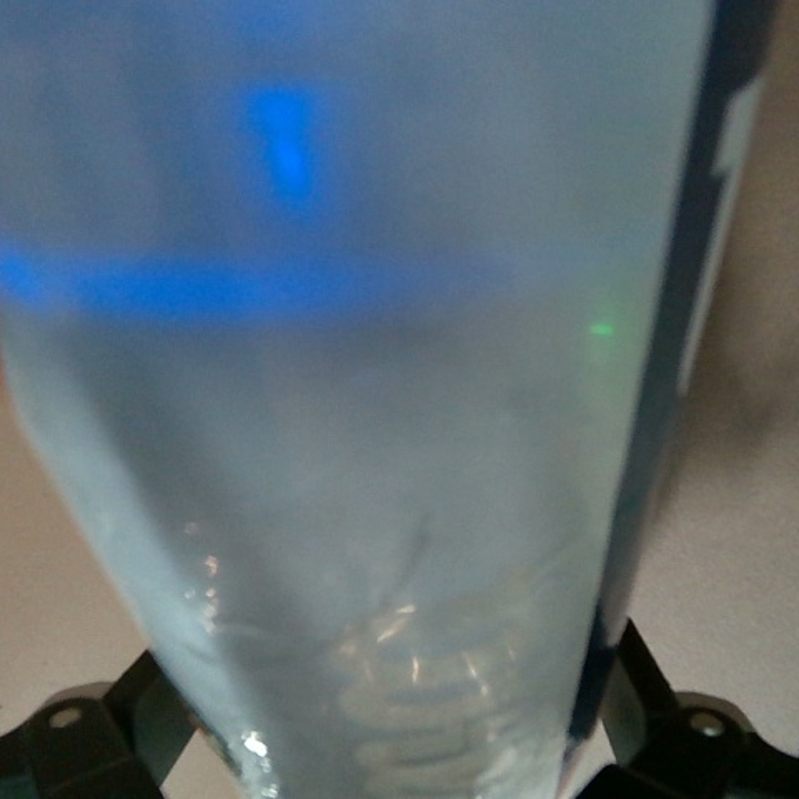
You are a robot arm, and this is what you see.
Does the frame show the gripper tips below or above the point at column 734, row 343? Below
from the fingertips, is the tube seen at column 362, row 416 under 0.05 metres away No
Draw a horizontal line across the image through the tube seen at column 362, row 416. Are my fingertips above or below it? Below
